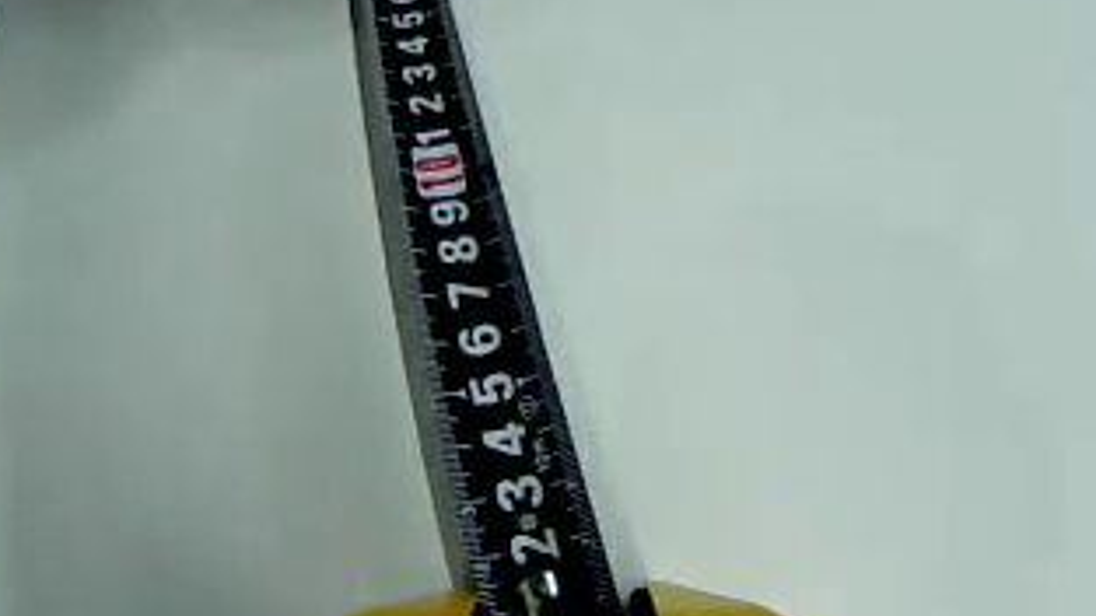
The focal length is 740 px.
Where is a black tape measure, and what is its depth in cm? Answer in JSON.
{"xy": [523, 537], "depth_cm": 12.0}
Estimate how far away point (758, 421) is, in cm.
14.3
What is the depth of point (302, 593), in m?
0.13
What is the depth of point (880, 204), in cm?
16.7
